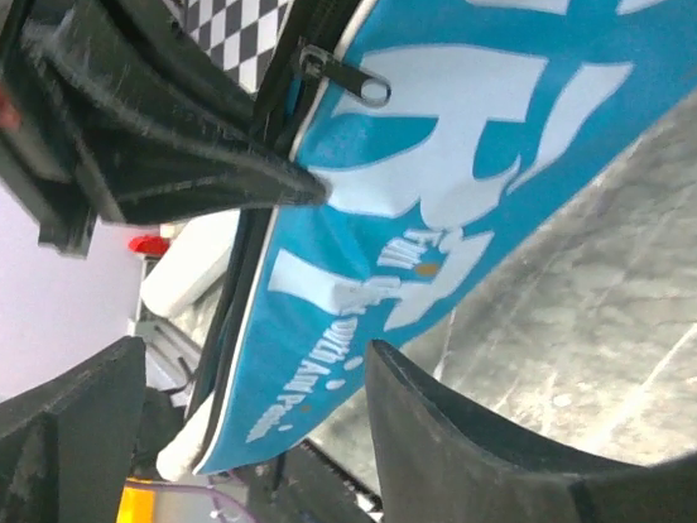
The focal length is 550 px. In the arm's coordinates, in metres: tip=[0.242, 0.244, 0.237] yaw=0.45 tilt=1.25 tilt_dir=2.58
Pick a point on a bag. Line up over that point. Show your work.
Bag: pixel (462, 91)
Where the gripper would land: (654, 332)
Gap right in the image ≈ 0.013 m (as if seen from straight overhead; perspective puts the point's pixel left of the landing spot)
Gap up in the image ≈ 0.084 m
Image right, in the arm's axes = (cos(yaw), sin(yaw)) = (cos(0.45), sin(0.45)) = (0.900, 0.435)
Image up, in the arm's axes = (-sin(yaw), cos(yaw)) = (-0.435, 0.900)
Move = gap right × image right + gap up × image up = 0.013 × (0.900, 0.435) + 0.084 × (-0.435, 0.900) = (-0.025, 0.081) m
Target = tip + move = (0.242, 0.244) + (-0.025, 0.081) = (0.217, 0.325) m
Distance to move = √((-0.025)² + 0.081²) = 0.085 m
Lined up before moving (within 0.02 m)? 0.085 ≥ 0.02, so no
